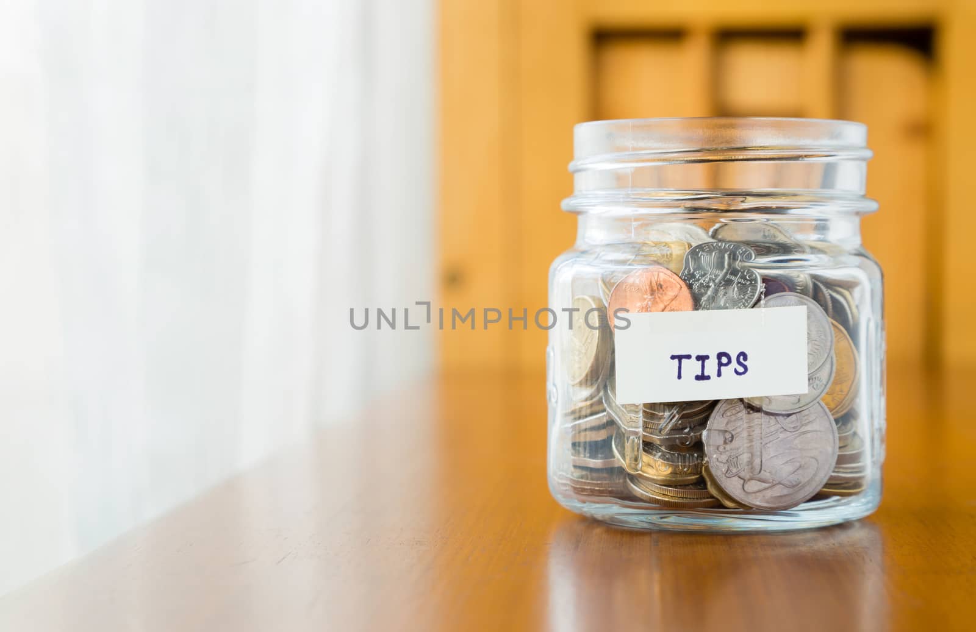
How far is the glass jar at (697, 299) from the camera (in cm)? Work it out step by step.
Endpoints: (715, 117), (715, 532)
Real span: about 8.7 cm
Apparent span = 532 - 117 = 415 px
Focal length: about 1510 px
Depth = focal length * real span / apparent span = 1510 * 8.7 / 415 = 31.7 cm
